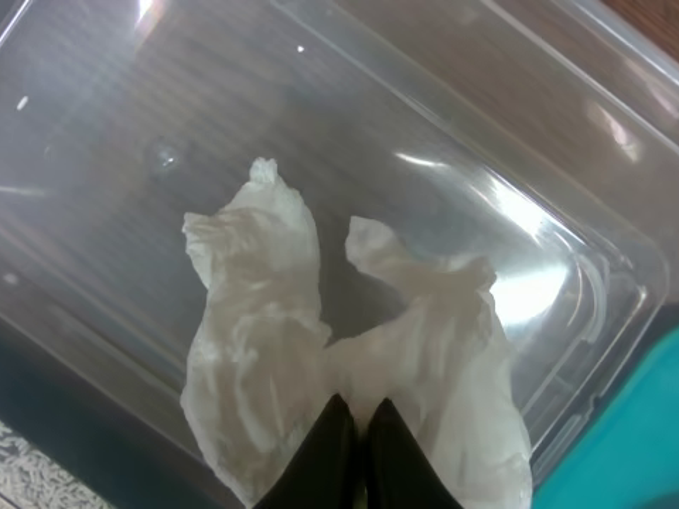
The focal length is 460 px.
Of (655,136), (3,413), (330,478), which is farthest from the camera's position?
(3,413)

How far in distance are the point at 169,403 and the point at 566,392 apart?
17.8 cm

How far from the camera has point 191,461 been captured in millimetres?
211

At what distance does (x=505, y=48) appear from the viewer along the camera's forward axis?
0.195 meters

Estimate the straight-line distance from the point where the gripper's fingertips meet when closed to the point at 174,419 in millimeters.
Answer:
146

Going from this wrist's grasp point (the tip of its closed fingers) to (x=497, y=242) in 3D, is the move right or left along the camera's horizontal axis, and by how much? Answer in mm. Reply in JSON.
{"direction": "right", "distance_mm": 65}

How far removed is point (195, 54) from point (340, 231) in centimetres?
10.0

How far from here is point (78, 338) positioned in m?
0.212

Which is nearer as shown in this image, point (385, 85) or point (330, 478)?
point (330, 478)

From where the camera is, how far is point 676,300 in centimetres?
19.4

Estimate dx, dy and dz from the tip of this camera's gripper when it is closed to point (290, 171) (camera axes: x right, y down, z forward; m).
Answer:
(-0.025, -0.070, 0.108)

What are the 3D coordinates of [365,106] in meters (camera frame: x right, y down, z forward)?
(0.012, -0.064, 0.200)

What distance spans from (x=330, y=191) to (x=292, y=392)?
12.3cm

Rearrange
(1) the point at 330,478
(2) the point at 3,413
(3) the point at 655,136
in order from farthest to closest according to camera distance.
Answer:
(2) the point at 3,413, (3) the point at 655,136, (1) the point at 330,478

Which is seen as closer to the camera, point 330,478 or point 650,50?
point 330,478

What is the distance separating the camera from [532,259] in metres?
0.197

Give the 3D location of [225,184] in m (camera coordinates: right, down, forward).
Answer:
(-0.050, -0.031, 0.205)

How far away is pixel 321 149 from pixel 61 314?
13.9 cm

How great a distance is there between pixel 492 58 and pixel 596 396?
0.156m

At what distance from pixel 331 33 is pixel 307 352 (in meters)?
0.155

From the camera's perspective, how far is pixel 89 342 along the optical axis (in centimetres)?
21.2

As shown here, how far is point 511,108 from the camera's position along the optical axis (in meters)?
0.196

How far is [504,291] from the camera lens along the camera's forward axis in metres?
0.199

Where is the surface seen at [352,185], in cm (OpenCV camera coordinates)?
(0.6, -3.0, 20.1)

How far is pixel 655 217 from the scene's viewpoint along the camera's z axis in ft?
0.635

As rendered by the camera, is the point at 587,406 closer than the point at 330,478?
No

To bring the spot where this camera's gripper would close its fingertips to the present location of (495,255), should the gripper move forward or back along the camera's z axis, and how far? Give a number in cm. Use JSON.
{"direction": "forward", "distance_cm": 10.3}
